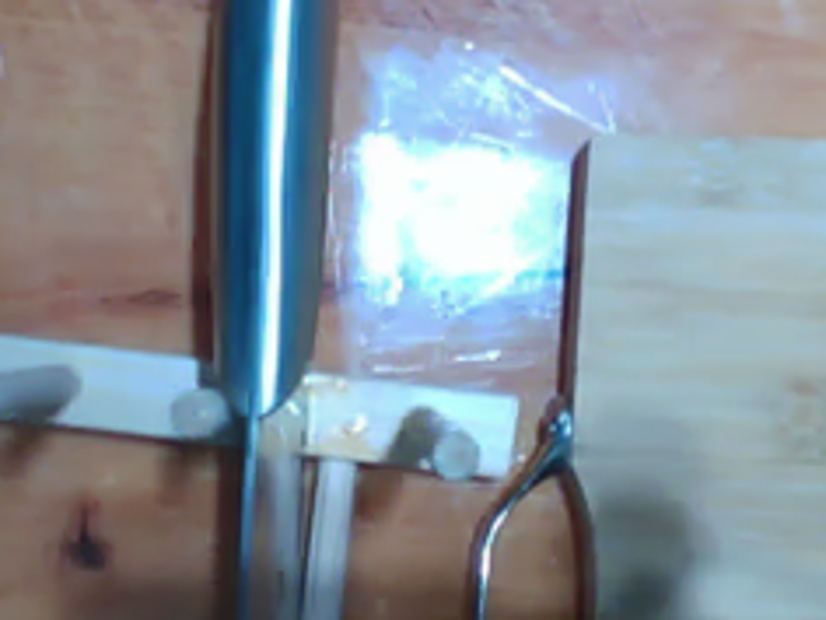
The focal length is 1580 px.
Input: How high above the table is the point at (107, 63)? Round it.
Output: Its height is 0.00 m.
